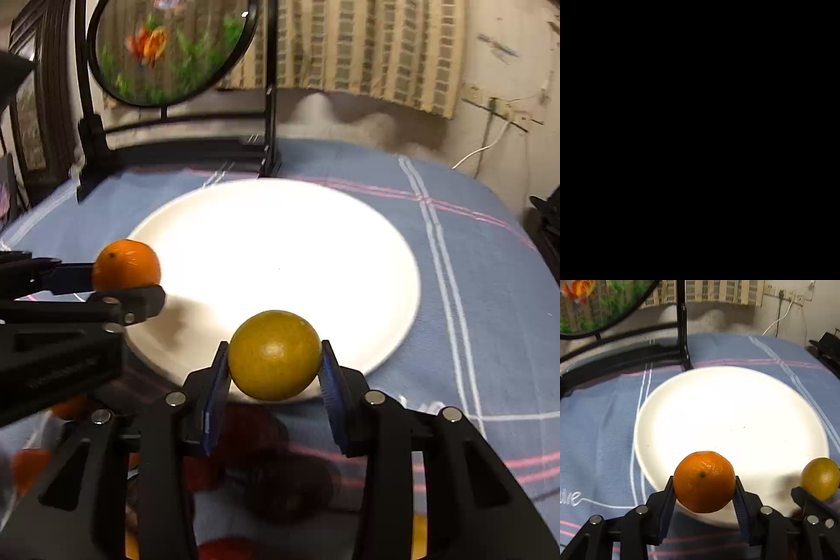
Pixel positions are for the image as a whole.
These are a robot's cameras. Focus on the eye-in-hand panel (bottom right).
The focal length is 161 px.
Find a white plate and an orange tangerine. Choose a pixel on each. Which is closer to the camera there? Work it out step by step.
White plate: at (730, 419), depth ≈ 22.9 cm
Orange tangerine: at (704, 481), depth ≈ 9.6 cm
Depths: 9.6 < 22.9
Closer to the camera: orange tangerine
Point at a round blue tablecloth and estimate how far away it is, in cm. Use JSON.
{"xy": [581, 455], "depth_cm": 18.8}
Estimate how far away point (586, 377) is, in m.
0.271
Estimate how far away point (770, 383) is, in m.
0.252
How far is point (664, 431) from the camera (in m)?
0.207
